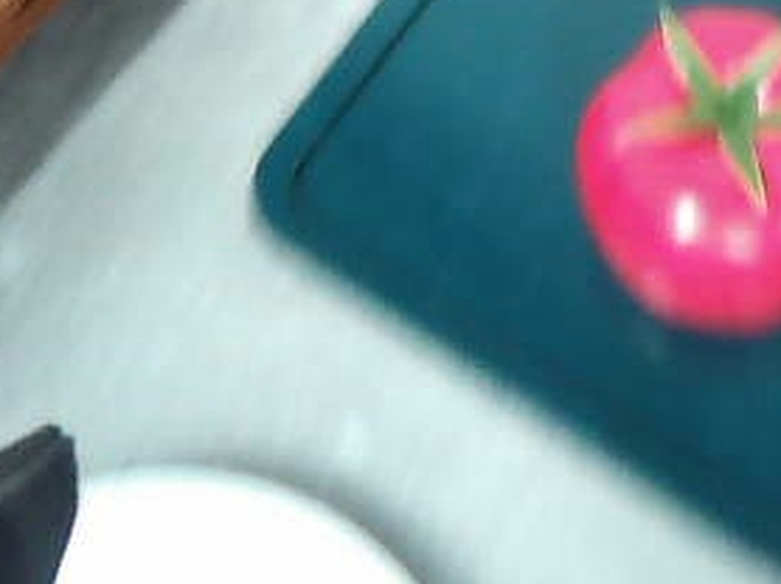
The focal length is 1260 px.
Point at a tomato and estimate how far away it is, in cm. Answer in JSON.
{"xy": [723, 147], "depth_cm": 31.3}
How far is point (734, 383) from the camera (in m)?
0.356
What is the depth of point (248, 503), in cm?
34.7
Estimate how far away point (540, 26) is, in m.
0.400
